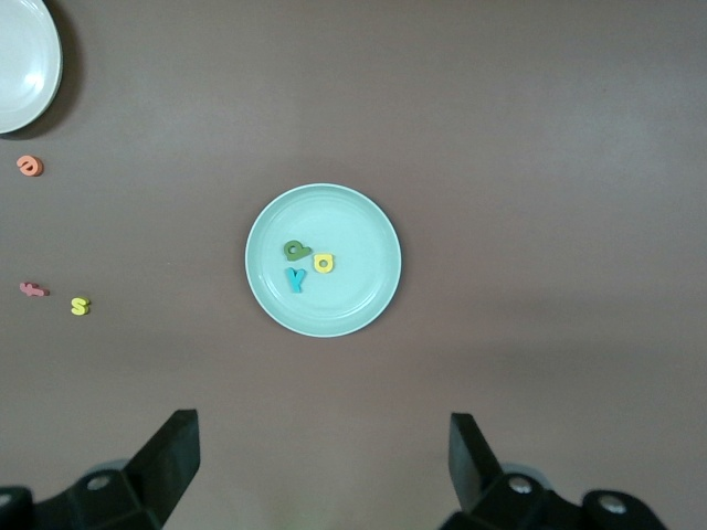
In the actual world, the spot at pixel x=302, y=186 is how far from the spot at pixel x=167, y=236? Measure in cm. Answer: The distance is about 20.0 cm.
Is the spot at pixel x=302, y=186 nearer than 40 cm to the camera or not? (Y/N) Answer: N.
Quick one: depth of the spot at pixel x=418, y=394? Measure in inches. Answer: The spot at pixel x=418, y=394 sits about 23.7 in away.
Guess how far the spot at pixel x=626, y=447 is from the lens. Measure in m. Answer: 0.608 m, roughly.
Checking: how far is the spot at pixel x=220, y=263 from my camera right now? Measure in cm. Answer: Its depth is about 57.5 cm.
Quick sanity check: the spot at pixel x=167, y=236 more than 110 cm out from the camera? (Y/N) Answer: N.
